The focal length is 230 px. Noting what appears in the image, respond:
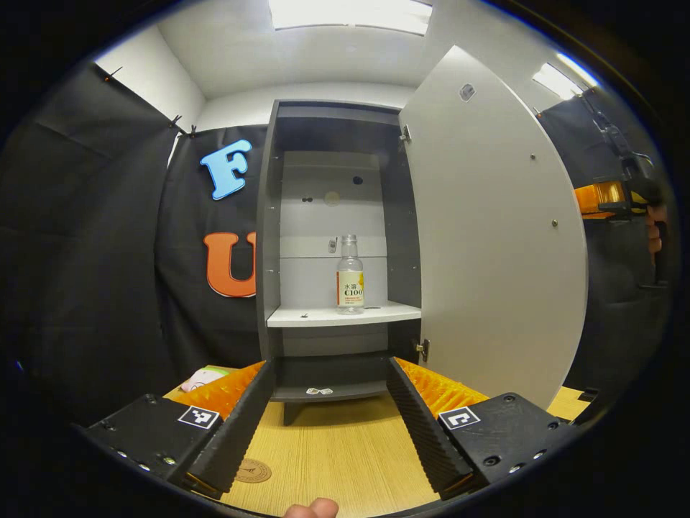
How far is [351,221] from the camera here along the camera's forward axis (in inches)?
30.93

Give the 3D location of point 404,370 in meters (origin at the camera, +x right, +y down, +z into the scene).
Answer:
(0.039, 0.081, 0.129)

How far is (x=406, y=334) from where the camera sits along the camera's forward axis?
0.583 meters

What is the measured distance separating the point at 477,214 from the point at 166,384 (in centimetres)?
132.7

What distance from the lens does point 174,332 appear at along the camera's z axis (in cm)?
79.2

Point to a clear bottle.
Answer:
[350,278]

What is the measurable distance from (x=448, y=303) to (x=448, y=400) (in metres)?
0.352

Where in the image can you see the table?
(341,452)

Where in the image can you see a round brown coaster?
(253, 470)

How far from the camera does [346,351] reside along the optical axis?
714 millimetres

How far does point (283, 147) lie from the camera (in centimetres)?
73.0

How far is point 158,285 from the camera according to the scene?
0.775 meters

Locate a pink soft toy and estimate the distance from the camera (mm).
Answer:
(203, 376), 529 mm

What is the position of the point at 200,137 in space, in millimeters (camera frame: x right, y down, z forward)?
(-820, -795, 954)

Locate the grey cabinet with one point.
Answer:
(268, 238)

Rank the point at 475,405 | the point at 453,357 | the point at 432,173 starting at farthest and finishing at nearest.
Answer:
the point at 432,173 → the point at 453,357 → the point at 475,405

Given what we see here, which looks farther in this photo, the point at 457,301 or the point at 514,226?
the point at 457,301

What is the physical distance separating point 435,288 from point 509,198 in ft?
0.865

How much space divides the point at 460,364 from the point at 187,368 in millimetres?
1129

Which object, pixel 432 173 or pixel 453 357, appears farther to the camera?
pixel 432 173

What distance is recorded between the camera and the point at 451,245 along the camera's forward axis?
40.1 centimetres

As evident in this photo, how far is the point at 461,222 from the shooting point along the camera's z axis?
0.370 metres
